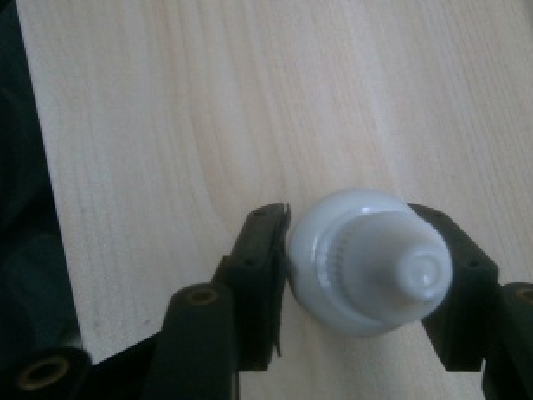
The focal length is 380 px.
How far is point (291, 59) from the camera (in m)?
0.133
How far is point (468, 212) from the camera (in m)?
0.130
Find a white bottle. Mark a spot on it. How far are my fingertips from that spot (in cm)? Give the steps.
Where the fingertips would meet: pixel (338, 229), depth ≈ 11.2 cm
White bottle: pixel (369, 255), depth ≈ 7.2 cm
Ahead = object depth - fingertip depth = 7.2 - 11.2 = -4.0 cm
Right of the fingertips ≈ 0.3 cm
Down from the fingertips ≈ 0.3 cm
Total distance = √(ahead² + right² + down²) = √((-4.0)² + 0.3² + 0.3²) = 4.0 cm
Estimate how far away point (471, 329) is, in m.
0.075
